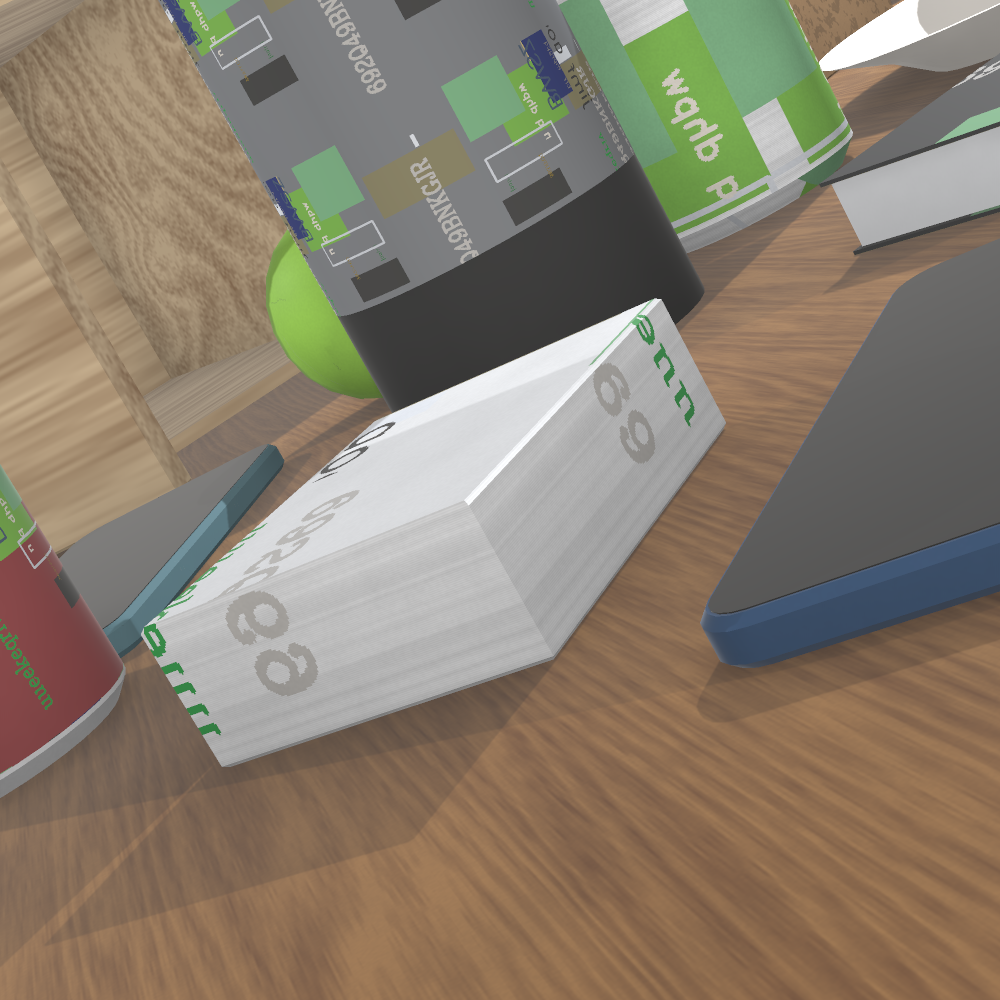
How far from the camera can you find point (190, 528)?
0.53 meters

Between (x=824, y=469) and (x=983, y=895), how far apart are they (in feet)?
0.39

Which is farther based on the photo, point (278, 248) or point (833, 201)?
point (278, 248)

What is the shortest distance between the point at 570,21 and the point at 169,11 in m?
0.12

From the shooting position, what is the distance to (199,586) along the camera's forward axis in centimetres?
33.8

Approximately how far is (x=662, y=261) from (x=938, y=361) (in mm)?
189

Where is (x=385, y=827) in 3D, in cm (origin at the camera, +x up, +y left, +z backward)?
(-4.5, 1.6, -27.1)

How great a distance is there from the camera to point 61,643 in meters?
0.41

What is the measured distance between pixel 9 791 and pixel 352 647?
0.12 m

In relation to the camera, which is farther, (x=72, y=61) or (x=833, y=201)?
(x=72, y=61)

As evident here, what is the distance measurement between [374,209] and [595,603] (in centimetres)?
18.6

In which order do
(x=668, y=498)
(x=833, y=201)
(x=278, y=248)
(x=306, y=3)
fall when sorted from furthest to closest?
(x=278, y=248)
(x=833, y=201)
(x=306, y=3)
(x=668, y=498)

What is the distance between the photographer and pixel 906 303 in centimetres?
35.5

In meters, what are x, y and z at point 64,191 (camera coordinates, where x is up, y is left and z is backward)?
(0.153, 0.216, -0.981)

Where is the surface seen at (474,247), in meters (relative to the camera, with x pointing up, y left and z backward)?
(0.060, 0.006, -0.473)

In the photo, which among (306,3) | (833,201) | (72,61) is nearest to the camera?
(306,3)

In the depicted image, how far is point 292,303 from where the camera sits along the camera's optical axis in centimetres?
58.3

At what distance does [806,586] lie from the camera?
0.25 meters

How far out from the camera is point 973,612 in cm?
23.6

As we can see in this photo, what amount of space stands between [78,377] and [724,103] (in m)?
0.23

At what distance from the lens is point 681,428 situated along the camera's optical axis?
359 mm

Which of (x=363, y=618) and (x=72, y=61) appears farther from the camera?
(x=72, y=61)

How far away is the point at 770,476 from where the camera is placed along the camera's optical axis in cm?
33.1
